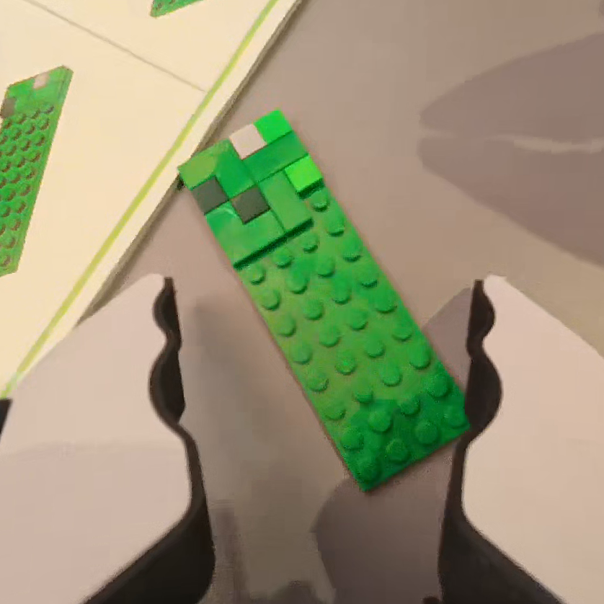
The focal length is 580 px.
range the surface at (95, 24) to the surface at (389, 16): 9 cm
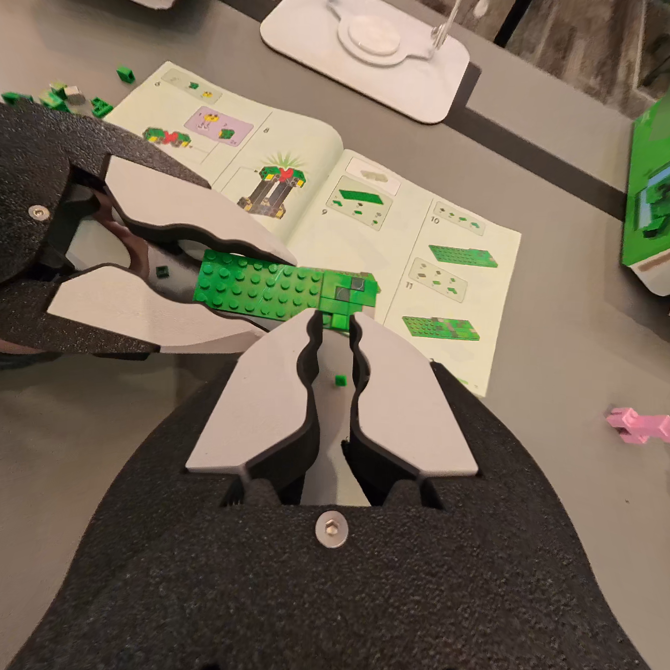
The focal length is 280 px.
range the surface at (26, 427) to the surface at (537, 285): 41 cm
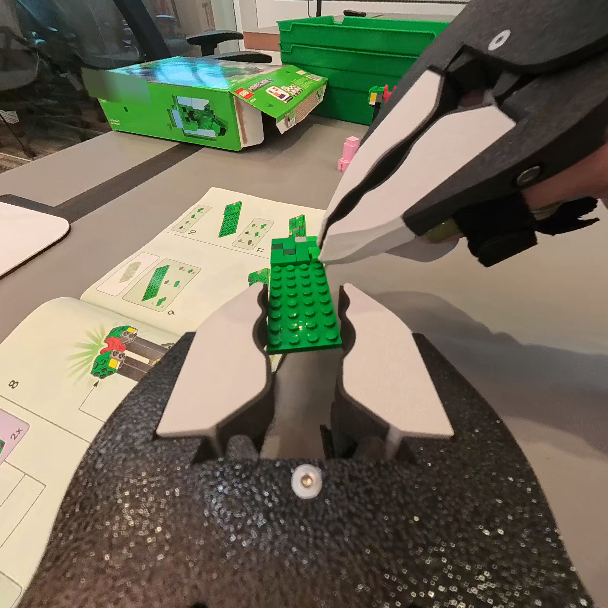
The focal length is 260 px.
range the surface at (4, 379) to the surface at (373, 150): 26 cm
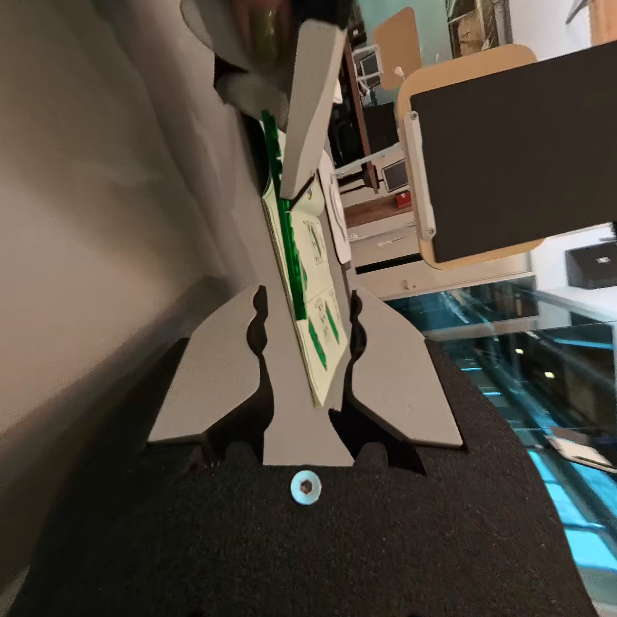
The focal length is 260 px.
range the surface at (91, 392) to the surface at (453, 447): 10 cm
